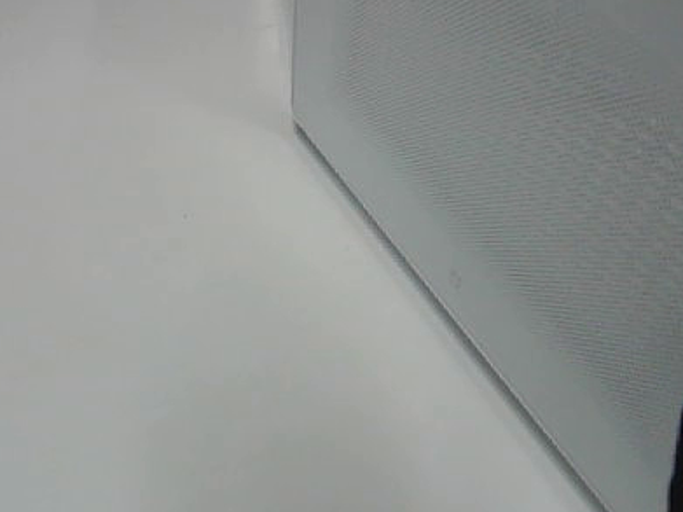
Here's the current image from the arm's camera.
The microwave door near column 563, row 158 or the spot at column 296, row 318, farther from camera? The spot at column 296, row 318.
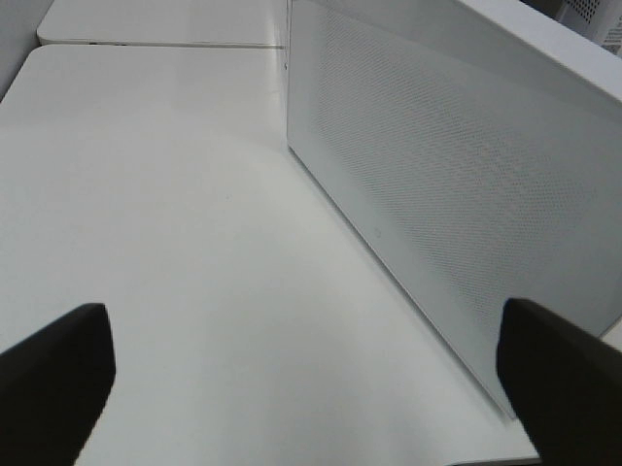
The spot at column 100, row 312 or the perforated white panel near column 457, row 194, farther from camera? The perforated white panel near column 457, row 194.
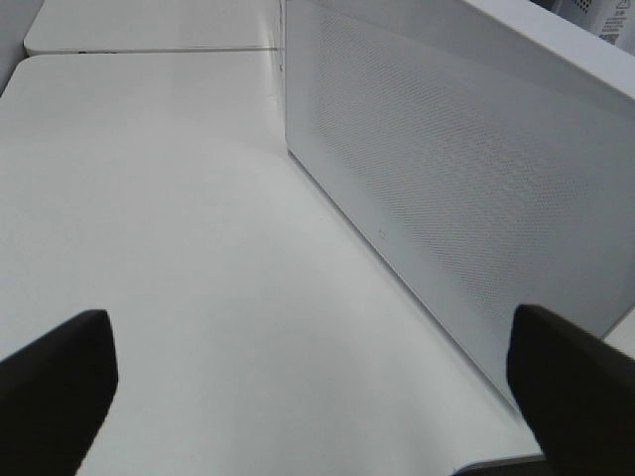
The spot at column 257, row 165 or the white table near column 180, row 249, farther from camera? The spot at column 257, row 165.
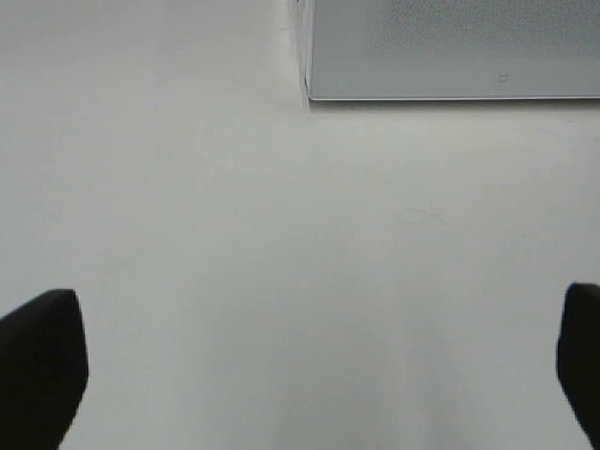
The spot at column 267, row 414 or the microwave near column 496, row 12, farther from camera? The microwave near column 496, row 12.
